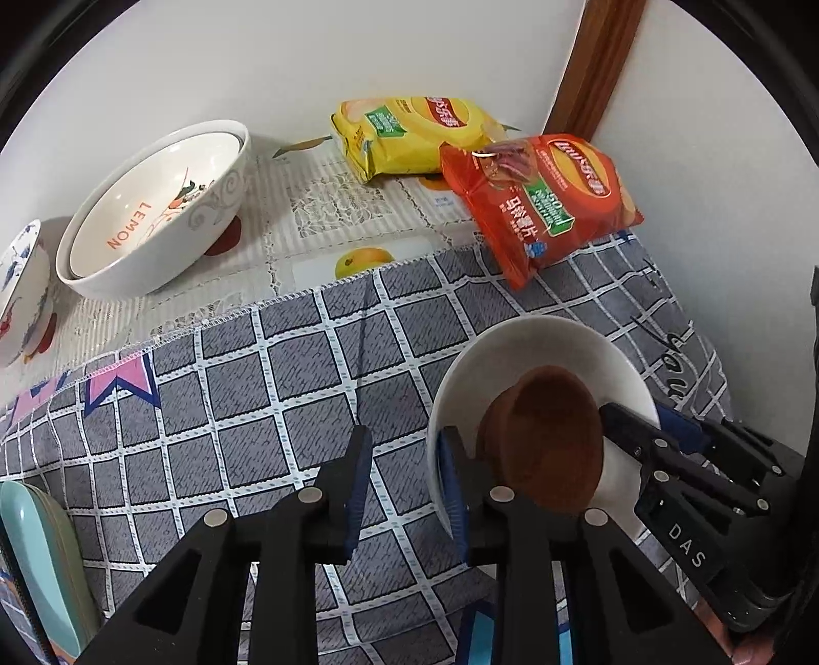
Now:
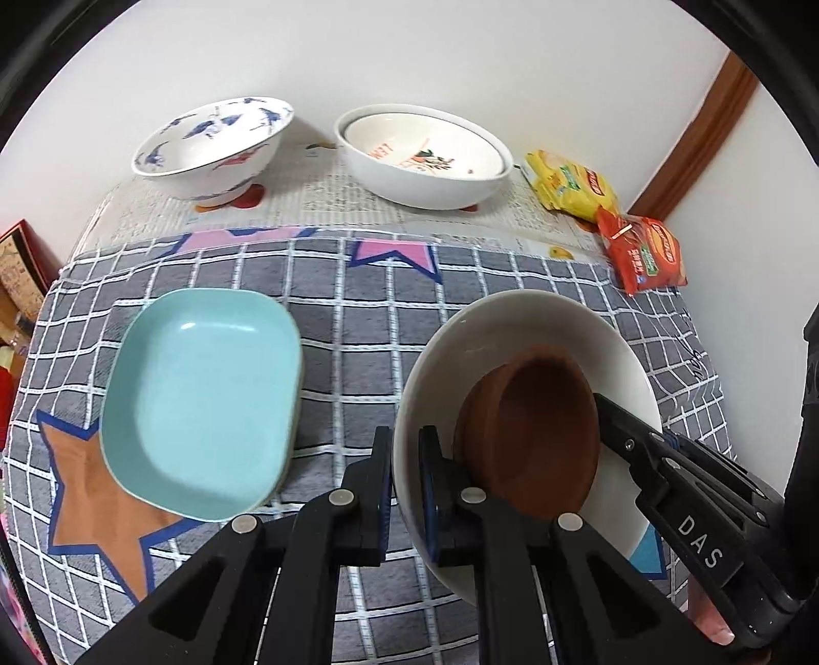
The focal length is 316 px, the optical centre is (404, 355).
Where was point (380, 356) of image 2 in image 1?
[121, 521]
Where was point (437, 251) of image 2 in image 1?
[153, 359]
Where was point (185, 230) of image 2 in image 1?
[19, 391]
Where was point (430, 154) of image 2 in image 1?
[191, 186]
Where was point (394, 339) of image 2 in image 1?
[126, 500]
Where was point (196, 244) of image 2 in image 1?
[19, 412]
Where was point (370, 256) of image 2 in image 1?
[99, 394]
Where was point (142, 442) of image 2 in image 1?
out of view
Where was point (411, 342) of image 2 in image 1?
[140, 500]
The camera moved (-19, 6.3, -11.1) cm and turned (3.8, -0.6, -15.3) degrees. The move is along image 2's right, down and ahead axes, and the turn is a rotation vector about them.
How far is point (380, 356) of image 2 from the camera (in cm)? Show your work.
Match in image 1: (121, 521)
Lens distortion: too large to triangulate
Depth by eye ≈ 22.7 cm
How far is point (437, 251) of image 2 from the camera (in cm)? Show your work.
Match in image 1: (153, 359)
Lens distortion: too large to triangulate
Depth by eye ≈ 27.4 cm
